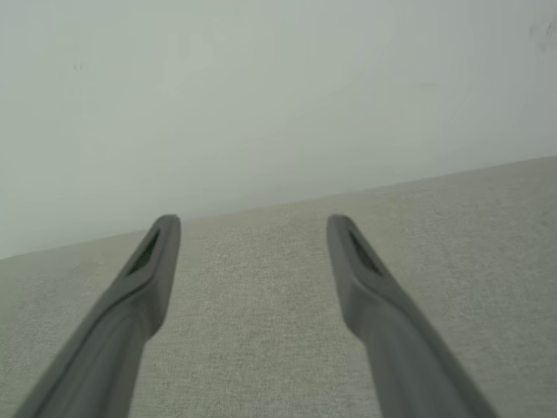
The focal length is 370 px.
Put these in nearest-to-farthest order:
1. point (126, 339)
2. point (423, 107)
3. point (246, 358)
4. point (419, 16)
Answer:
point (126, 339) < point (246, 358) < point (419, 16) < point (423, 107)

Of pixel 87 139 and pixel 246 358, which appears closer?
pixel 246 358

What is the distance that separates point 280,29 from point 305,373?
1.605 ft

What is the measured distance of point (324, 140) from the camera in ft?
2.103

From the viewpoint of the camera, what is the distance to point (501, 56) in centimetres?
55.9

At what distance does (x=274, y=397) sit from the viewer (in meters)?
0.260

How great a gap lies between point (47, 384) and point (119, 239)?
54.4 centimetres

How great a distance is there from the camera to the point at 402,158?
0.649 m

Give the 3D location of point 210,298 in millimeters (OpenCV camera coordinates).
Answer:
(-68, 89, 363)

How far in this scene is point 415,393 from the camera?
65mm

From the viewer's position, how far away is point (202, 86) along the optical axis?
608mm

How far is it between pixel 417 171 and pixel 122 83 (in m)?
0.534

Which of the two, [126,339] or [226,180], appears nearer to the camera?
[126,339]

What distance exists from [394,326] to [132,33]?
64.1 cm

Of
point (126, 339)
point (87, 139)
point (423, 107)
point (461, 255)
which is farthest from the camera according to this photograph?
point (87, 139)

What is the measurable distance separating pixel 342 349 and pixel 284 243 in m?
0.157

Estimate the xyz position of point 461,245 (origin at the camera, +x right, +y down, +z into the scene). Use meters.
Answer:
(0.166, 0.033, 0.349)

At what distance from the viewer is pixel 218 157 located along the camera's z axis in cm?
67.0

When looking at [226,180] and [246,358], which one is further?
[226,180]

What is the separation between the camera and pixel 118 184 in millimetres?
716

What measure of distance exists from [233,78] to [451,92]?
1.131 ft

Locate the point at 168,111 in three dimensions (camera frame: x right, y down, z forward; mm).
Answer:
(-193, -172, 633)

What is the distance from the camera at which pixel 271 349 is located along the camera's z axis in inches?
11.57
